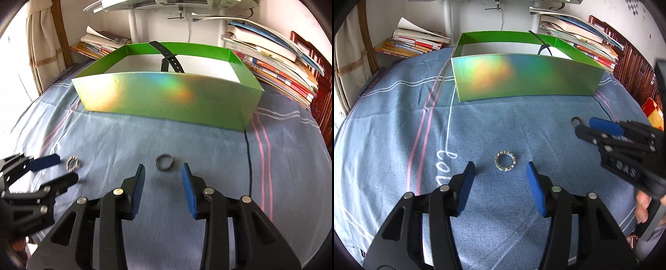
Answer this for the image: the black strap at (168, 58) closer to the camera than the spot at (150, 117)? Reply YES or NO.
YES.
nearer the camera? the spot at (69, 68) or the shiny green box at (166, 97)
The shiny green box at (166, 97).
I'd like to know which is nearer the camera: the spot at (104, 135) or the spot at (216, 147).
The spot at (216, 147).
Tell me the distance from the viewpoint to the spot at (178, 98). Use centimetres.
14.7 centimetres.
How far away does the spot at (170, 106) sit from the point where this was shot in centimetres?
15.8 centimetres.
